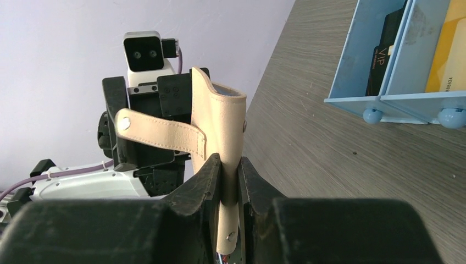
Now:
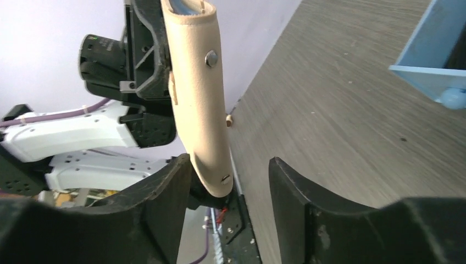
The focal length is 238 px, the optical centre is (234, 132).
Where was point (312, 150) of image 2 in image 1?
[293, 175]
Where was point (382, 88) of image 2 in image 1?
[335, 116]
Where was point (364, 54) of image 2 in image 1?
[319, 92]
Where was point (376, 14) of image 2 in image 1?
[323, 61]
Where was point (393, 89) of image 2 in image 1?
[342, 116]
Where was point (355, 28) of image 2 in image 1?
[311, 73]
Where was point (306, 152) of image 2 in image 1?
[289, 178]
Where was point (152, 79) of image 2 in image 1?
hidden
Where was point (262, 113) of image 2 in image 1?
[251, 152]
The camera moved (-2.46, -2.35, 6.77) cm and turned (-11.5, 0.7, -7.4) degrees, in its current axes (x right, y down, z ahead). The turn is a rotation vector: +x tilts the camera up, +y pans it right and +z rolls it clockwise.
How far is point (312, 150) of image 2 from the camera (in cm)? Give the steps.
Same point in image 1: (293, 175)
Lens distortion: small
Without the rotation = (293, 175) rotated by (11.5, -0.7, 7.4) degrees = (286, 134)
Shift in x = 286 - 312 = -26 px
Pixels from centre = 286 - 234 = 52 px
Depth = (focal length · move right - pixels from centre · move ahead) / shift = (238 · (-2.46) - 52 · 6.77) / (-26) = (-585.48 - 352.04) / (-26) = -937.52 / (-26) = 36.1 cm
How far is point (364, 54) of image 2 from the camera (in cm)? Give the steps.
Same point in image 1: (319, 92)
Lens distortion: small
Without the rotation = (319, 92) rotated by (11.5, -0.7, 7.4) degrees = (328, 53)
Shift in x = 328 - 364 = -36 px
Pixels from centre = 328 - 234 = 94 px
Depth = (focal length · move right - pixels from centre · move ahead) / shift = (238 · (-2.46) - 94 · 6.77) / (-36) = (-585.48 - 636.38) / (-36) = -1221.86 / (-36) = 33.9 cm
